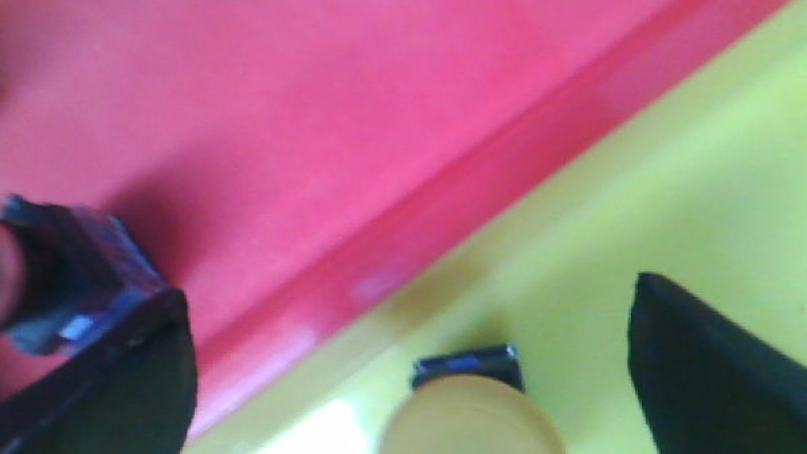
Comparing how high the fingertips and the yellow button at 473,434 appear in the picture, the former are higher.
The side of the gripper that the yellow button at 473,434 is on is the right.
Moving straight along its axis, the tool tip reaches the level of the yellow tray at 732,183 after 8.6 cm.
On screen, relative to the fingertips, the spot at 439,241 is higher.
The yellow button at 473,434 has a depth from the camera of 12.9 cm.
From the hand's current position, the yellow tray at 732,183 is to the right.
